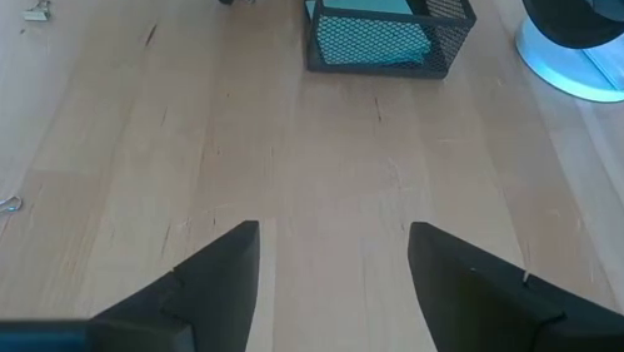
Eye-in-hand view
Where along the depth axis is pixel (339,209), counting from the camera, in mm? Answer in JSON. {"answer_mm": 235}
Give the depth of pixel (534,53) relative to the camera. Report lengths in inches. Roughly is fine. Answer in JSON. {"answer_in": 13}
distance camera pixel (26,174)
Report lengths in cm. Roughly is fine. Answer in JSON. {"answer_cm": 22}
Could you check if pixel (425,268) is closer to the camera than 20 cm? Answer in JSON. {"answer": true}
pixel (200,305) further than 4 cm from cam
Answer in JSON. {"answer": true}
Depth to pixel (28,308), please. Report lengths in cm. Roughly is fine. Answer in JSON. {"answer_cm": 18}
